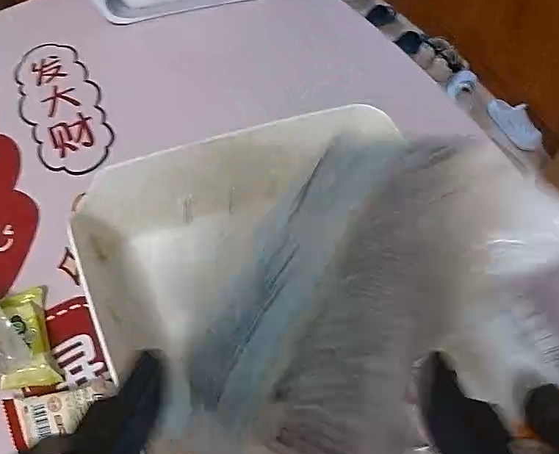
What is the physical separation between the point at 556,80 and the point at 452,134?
140.8 centimetres

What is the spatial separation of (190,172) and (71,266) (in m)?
0.12

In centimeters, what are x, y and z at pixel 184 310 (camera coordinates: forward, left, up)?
(32.4, 7.0, -6.1)

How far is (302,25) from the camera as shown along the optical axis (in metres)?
0.54

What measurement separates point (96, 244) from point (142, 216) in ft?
0.14

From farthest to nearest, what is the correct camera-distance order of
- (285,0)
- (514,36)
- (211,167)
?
1. (514,36)
2. (285,0)
3. (211,167)

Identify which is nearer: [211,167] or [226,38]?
[211,167]

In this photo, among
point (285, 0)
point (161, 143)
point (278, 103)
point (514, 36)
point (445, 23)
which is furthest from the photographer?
point (445, 23)

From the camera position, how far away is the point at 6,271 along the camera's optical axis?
1.044ft

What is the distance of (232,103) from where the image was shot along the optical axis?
1.465 ft

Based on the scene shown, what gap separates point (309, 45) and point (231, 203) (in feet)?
0.86

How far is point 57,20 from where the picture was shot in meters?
0.49

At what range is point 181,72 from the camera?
1.518 ft

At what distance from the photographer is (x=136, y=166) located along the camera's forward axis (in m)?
0.28

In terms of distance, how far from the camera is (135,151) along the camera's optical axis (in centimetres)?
39.8

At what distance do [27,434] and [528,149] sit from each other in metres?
1.82

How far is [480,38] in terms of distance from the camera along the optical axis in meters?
1.68

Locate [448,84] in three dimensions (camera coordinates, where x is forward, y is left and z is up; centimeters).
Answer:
(171.4, -69.5, 59.6)

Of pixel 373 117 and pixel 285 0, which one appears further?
pixel 285 0

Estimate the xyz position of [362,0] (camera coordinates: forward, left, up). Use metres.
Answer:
(1.983, -0.400, 1.108)

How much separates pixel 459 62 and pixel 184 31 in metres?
1.60

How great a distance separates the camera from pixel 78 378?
0.940 feet

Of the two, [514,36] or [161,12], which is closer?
[161,12]
